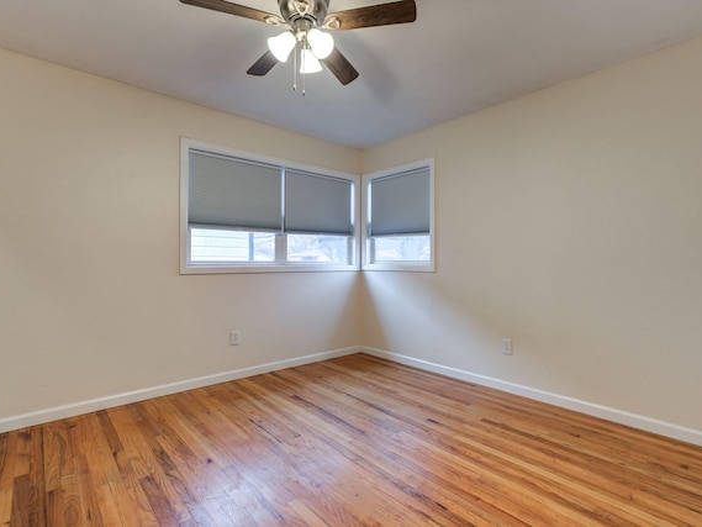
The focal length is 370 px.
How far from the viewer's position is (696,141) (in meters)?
2.16

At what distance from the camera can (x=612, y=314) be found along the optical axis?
249 centimetres

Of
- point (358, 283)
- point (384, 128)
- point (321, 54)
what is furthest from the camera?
point (358, 283)

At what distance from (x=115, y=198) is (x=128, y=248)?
395 millimetres

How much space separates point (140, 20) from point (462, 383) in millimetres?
3544

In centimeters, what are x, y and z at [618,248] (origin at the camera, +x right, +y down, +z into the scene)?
(185, -10, 246)

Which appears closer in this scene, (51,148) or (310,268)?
(51,148)

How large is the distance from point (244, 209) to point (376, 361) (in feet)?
7.07

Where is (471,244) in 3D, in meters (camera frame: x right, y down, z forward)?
(1.12, -0.17, 3.33)

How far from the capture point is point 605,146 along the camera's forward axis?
8.27 feet

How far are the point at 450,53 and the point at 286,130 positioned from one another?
77.0 inches

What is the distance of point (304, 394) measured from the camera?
3.08 metres

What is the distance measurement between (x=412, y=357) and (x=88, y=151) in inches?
132

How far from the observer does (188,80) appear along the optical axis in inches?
111

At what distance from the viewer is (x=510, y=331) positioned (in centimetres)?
306

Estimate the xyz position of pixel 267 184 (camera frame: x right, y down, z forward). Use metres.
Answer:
(-0.85, -0.80, 3.75)

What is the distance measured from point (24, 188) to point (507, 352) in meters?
3.79

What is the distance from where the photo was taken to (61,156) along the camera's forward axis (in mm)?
2655

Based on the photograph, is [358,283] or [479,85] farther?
[358,283]

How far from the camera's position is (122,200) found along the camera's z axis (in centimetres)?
289

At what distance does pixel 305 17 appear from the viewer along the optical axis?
6.07 ft

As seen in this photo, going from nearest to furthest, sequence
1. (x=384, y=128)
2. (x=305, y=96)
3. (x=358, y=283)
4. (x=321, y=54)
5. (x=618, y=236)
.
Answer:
(x=321, y=54) < (x=618, y=236) < (x=305, y=96) < (x=384, y=128) < (x=358, y=283)

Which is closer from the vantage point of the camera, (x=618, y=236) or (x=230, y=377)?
(x=618, y=236)
